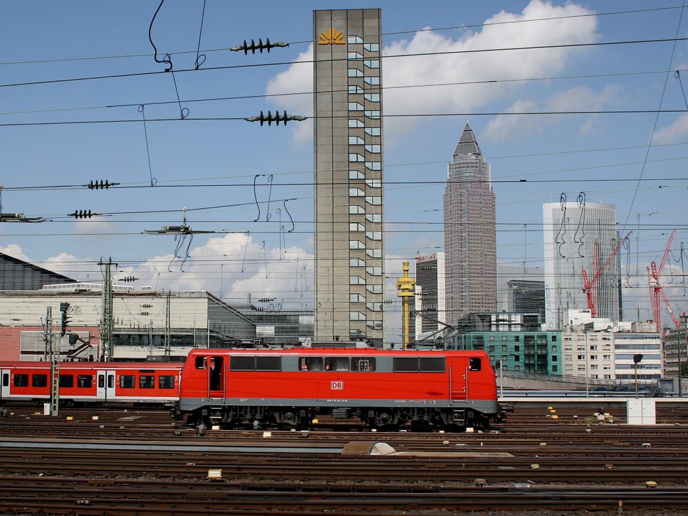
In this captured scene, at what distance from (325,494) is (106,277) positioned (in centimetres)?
4137

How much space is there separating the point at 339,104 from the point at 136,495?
52.2 m

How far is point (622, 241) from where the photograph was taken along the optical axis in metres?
60.9

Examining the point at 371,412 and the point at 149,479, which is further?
the point at 371,412

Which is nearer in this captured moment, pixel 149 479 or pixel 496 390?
pixel 149 479

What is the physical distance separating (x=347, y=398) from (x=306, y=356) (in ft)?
8.64

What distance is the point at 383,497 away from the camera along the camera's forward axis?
57.0 feet

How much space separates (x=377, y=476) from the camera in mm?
19611

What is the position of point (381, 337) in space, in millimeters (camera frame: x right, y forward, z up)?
(3528, 65755, -7364)

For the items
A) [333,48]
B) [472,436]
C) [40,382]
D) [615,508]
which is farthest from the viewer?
[333,48]

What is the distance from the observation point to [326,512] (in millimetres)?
15797

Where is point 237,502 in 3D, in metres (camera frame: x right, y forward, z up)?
(-2.48, 16.50, -5.70)

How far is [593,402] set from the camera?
47149 mm

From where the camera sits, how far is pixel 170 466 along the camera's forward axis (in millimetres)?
20899

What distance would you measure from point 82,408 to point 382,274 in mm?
30176

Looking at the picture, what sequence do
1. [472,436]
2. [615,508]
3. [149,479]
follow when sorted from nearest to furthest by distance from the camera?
[615,508], [149,479], [472,436]

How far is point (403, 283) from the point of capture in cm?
6241

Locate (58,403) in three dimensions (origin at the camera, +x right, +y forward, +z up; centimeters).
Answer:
(-1733, 4285, -883)

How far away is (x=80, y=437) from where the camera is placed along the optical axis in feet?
92.9

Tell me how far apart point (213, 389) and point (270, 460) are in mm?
10857

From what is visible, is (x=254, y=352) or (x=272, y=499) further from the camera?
(x=254, y=352)

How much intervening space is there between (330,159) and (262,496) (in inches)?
1980

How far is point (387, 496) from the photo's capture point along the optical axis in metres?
17.4
